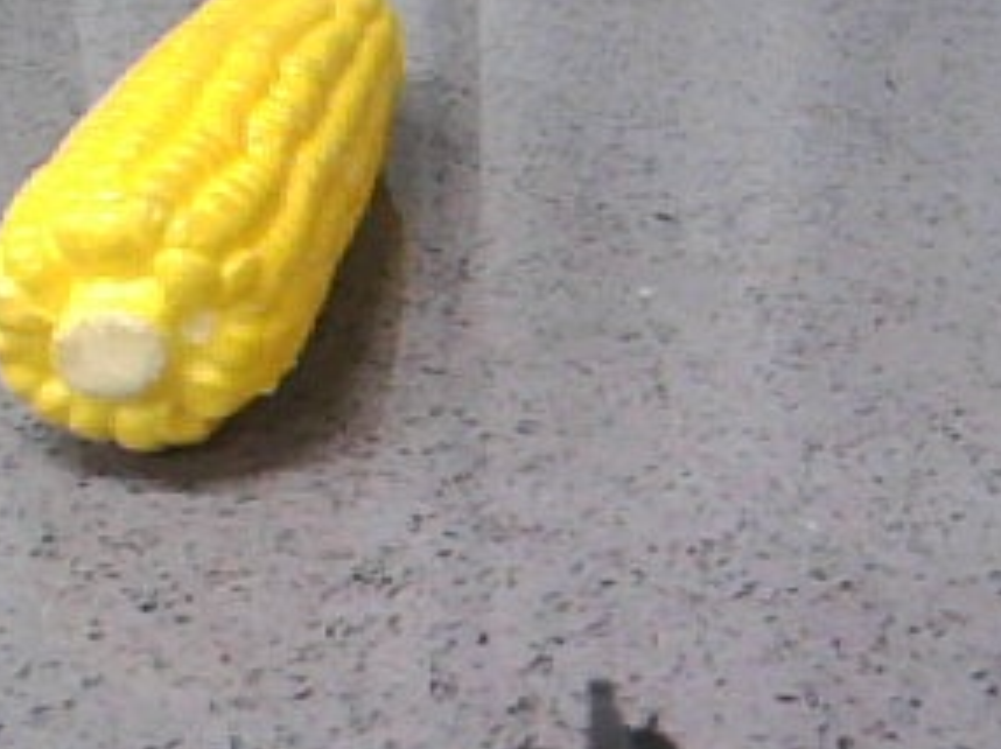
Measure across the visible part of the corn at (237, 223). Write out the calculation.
Actual size ~ 5.2 cm
Opposite edges: (94, 104), (328, 299)
Size in pixels = sqrt((328 - 94)**2 + (299 - 104)**2) = 305 px
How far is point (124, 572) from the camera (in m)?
0.248
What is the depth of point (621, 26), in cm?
46.1
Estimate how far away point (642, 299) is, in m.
0.323
